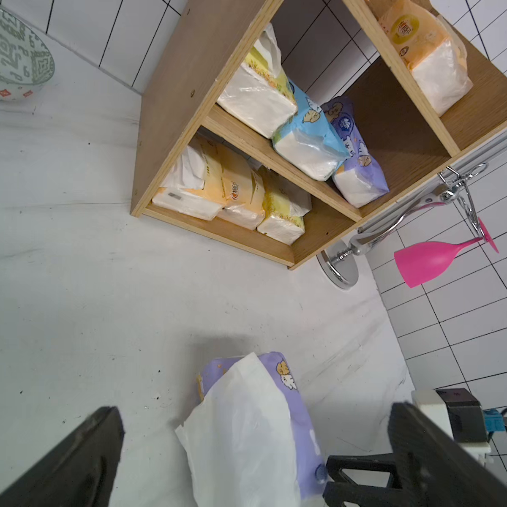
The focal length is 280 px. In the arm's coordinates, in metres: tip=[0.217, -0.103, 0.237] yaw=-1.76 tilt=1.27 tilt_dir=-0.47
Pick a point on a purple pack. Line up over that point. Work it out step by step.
Purple pack: pixel (339, 108)
Going straight down, the gripper lands at: (61, 468)
Offset right in the picture ≈ 0.160 m
Offset up in the picture ≈ 0.402 m
Picture right, in the arm's axes = (cos(yaw), sin(yaw)) = (cos(-1.76), sin(-1.76)) = (-0.188, -0.982)
Picture up, in the arm's axes = (-sin(yaw), cos(yaw)) = (0.982, -0.188)
Move = offset right × picture right + offset up × picture up = 0.160 × (-0.188, -0.982) + 0.402 × (0.982, -0.188) = (0.365, -0.233) m
Goal = tip + move = (0.217, -0.103) + (0.365, -0.233) = (0.582, -0.336) m
Length of the move = √(0.365² + (-0.233)²) = 0.433 m
Already lined up (within 0.02 m)? 0.433 ≥ 0.02, so no
